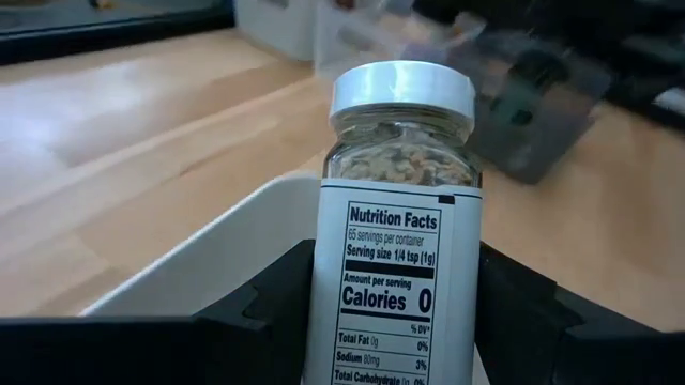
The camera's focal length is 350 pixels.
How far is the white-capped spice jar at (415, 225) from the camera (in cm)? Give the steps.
Real size ~ 4.0 cm
Edge pixels: (318, 220), (479, 229)
Size in the image = sqrt((479 - 318)**2 + (229 - 220)**2) = 161 px
Depth = focal length * real size / size in the image = 350 * 4.0 / 161 = 8.7 cm
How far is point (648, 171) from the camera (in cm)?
44.3
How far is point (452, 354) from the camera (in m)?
0.082
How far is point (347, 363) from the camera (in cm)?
8.2
